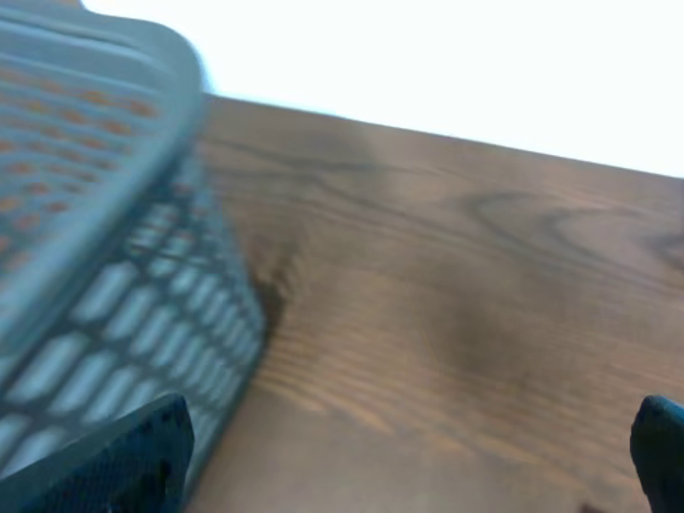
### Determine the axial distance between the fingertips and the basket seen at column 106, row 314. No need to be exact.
0.10 m

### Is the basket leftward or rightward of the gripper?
left

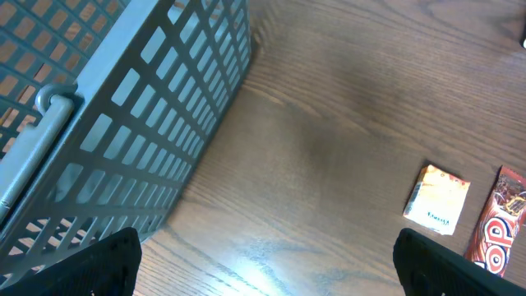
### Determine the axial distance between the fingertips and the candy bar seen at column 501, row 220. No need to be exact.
0.18 m

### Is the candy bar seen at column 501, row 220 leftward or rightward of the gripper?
right

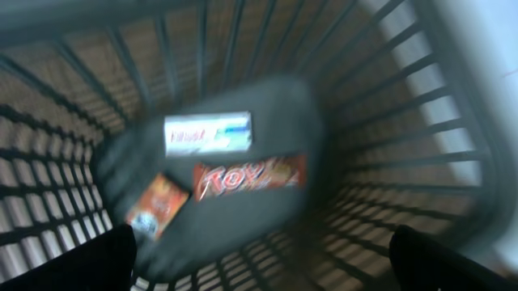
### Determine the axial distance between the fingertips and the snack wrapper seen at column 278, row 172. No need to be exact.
0.28 m

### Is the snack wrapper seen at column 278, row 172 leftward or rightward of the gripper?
right

